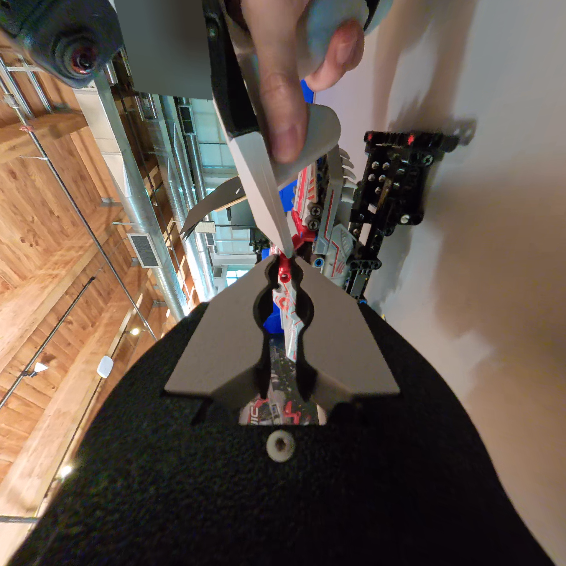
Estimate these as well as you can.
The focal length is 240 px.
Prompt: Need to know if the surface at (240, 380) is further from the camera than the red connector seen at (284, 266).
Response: no

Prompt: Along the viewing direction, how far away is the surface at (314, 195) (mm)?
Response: 137

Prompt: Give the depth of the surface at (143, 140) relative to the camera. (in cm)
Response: 477.4

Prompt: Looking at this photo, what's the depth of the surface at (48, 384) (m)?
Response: 2.880

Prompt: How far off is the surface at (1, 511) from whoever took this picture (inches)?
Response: 86.5

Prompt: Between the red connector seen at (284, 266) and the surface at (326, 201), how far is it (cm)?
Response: 4.3

